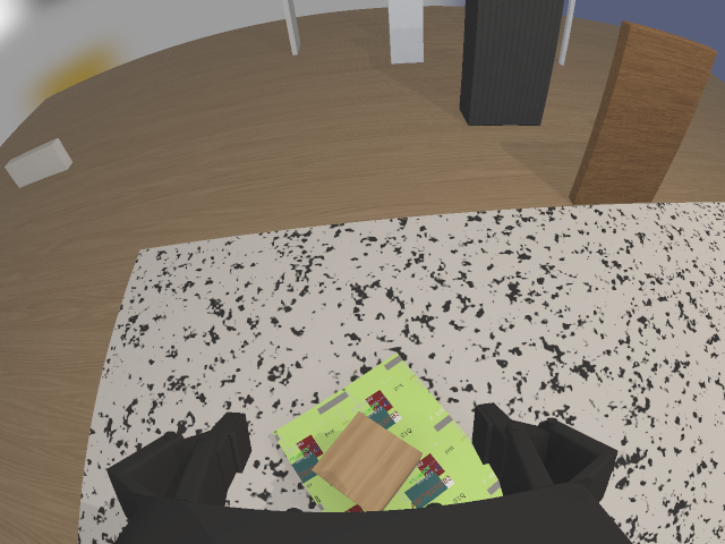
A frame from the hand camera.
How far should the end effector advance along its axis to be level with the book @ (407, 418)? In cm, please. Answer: The book @ (407, 418): 15.1 centimeters.
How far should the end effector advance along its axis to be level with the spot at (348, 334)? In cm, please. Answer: The spot at (348, 334): 22.8 centimeters.
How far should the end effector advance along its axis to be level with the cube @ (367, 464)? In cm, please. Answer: The cube @ (367, 464): 8.1 centimeters.
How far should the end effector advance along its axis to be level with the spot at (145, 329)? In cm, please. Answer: The spot at (145, 329): 25.4 centimeters.
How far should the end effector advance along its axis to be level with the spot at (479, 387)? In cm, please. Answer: The spot at (479, 387): 17.4 centimeters.
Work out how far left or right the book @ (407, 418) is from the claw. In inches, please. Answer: It's 1.7 inches to the right.
